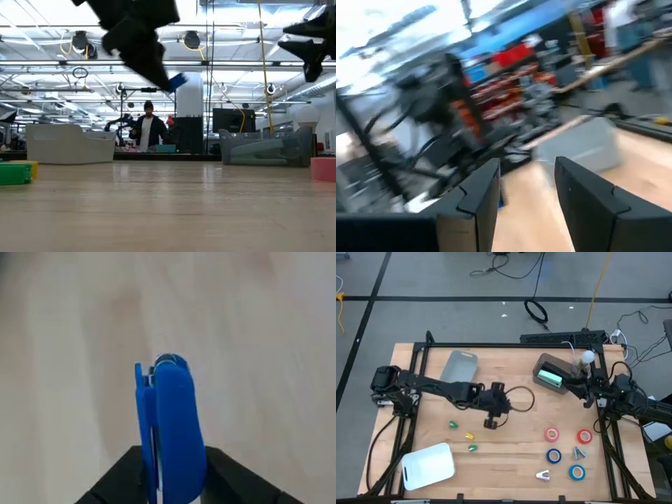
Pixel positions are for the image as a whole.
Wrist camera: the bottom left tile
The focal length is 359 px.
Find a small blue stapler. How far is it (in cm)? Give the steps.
Position in the image: (170, 432)
Endpoints: (140, 434), (200, 427)
Size in the image = sqrt((200 - 140)**2 + (434 - 427)**2) = 60 px
Real size ~ 1.5 cm
Depth = focal length * real size / size in the image = 359 * 1.5 / 60 = 9.0 cm
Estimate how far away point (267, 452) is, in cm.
21.4
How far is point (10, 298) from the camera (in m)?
0.301
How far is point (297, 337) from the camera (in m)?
0.224
